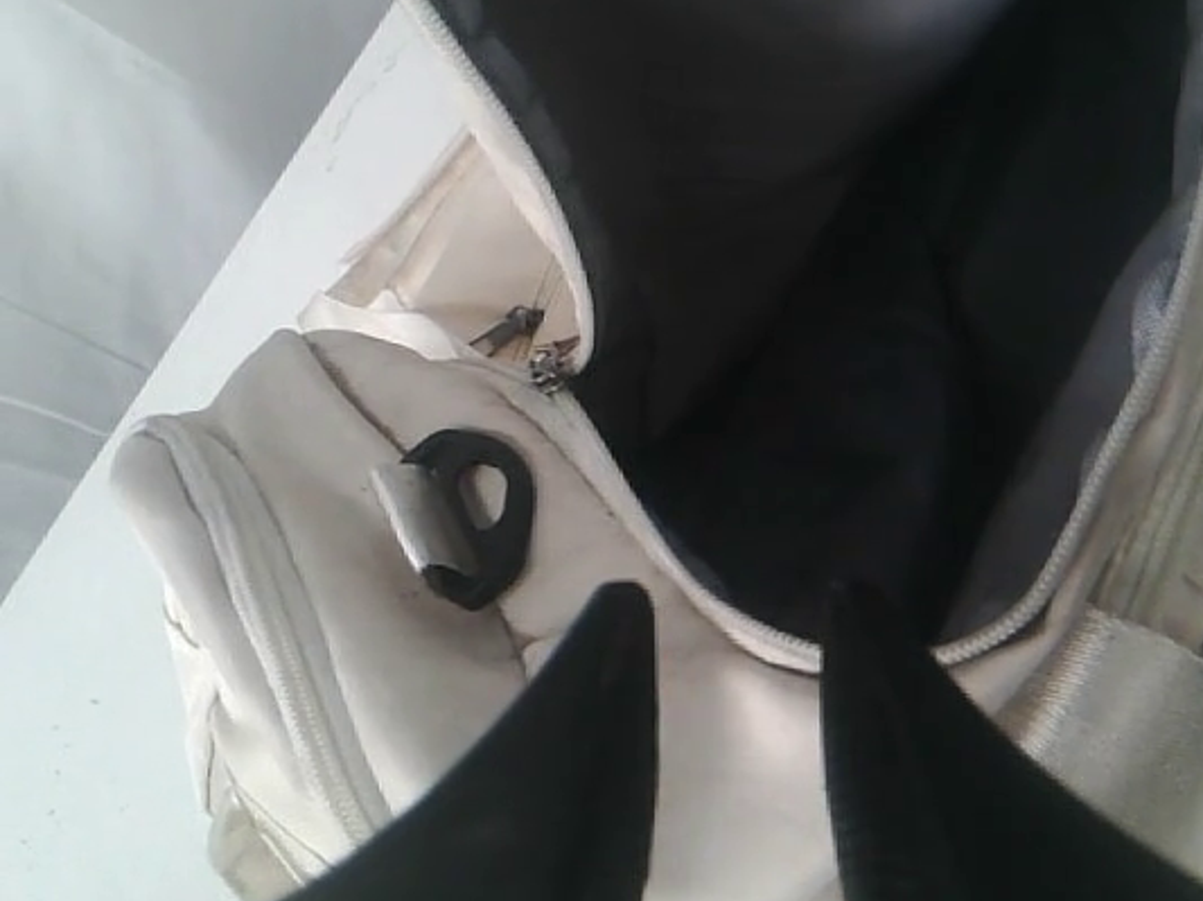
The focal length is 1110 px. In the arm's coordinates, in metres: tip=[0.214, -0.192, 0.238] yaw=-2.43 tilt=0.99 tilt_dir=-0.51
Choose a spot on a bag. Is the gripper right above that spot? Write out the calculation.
Bag: at (849, 251)
Where the gripper would land: (1118, 890)
Error right in the image: about -0.054 m
Error up in the image: about 0.212 m
Image right, in the arm's axes = (cos(yaw), sin(yaw)) = (cos(-2.43), sin(-2.43)) = (-0.757, -0.653)
Image up, in the arm's axes = (-sin(yaw), cos(yaw)) = (0.653, -0.757)
Move = error right * image right + error up * image up = -0.054 * (-0.757, -0.653) + 0.212 * (0.653, -0.757) = (0.179, -0.125) m
New position = tip + move = (0.214, -0.192) + (0.179, -0.125) = (0.393, -0.317) m
Distance to move = sqrt(0.179^2 + (-0.125)^2) = 0.218 m
Lined up (within 0.02 m)? 0.218 >= 0.02, so no
